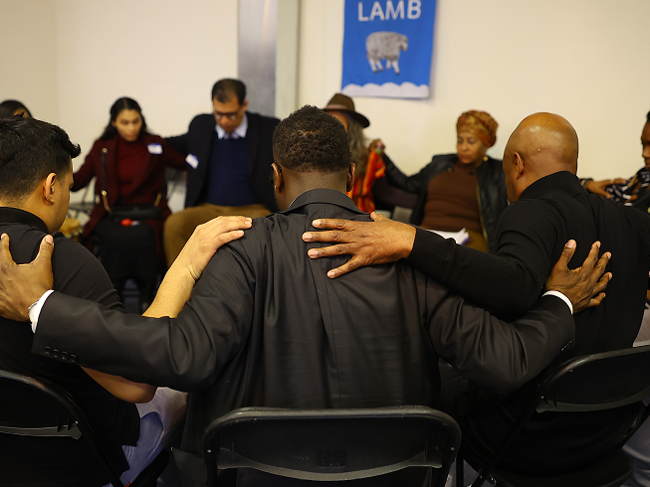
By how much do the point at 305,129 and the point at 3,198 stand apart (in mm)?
797

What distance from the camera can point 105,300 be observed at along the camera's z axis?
145cm

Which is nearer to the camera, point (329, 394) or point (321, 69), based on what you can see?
point (329, 394)

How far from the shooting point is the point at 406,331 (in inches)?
56.3

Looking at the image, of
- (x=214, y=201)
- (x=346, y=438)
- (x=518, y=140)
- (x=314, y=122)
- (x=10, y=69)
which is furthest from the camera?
(x=10, y=69)

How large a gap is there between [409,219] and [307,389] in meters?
3.09

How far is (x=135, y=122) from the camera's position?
14.2 feet

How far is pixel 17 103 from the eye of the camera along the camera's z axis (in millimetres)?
4110

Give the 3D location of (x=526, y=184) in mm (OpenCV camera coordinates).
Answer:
(629, -185, 2007)

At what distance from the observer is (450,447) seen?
1310mm

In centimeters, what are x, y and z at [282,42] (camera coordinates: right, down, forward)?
(-33, -152, 473)

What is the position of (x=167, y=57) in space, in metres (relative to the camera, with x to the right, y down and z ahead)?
(-1.36, -1.61, 5.35)

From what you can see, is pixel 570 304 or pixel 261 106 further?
pixel 261 106

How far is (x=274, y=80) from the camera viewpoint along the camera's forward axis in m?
4.77

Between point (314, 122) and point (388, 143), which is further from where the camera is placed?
point (388, 143)

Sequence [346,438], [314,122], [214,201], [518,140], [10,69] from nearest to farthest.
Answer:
[346,438] < [314,122] < [518,140] < [214,201] < [10,69]

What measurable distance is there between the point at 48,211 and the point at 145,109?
164 inches

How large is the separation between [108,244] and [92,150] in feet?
2.48

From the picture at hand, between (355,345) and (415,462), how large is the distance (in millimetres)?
274

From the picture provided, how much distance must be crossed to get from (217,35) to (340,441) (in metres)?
4.47

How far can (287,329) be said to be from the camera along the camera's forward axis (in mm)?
1386

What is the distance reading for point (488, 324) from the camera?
1.44m

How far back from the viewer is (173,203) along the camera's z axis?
549 centimetres
